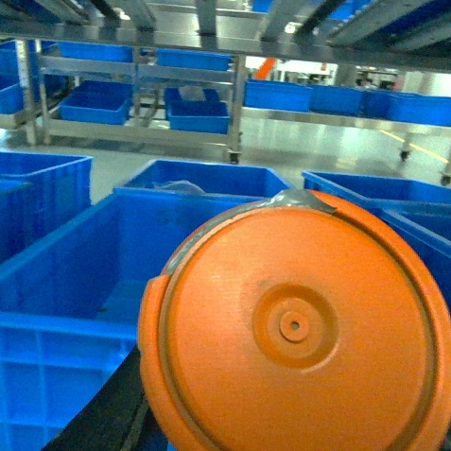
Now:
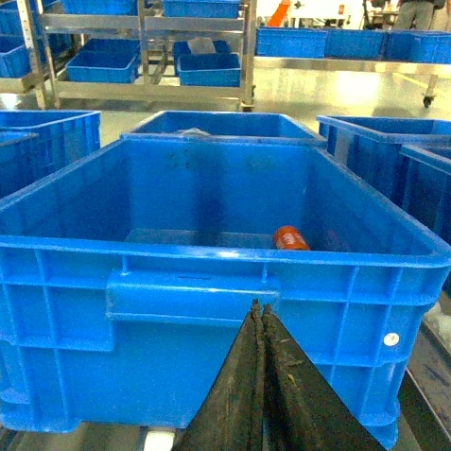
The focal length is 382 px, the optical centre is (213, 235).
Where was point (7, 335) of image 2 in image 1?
out of view
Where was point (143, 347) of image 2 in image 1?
hidden
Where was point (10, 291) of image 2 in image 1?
[5, 369]
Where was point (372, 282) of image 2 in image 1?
hidden
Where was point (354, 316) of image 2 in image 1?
hidden
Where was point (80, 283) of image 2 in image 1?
[77, 363]
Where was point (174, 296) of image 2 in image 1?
hidden
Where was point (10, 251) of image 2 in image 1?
[10, 329]
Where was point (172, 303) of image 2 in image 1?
hidden
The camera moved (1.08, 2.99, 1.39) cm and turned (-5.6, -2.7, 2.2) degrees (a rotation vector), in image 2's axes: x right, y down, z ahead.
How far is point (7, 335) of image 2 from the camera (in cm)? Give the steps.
In image 1: out of view, so can't triangulate
Depth by eye: about 25.9 cm
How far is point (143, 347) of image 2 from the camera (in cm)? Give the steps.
In image 1: hidden, so can't triangulate
Depth by eye: about 25.7 cm
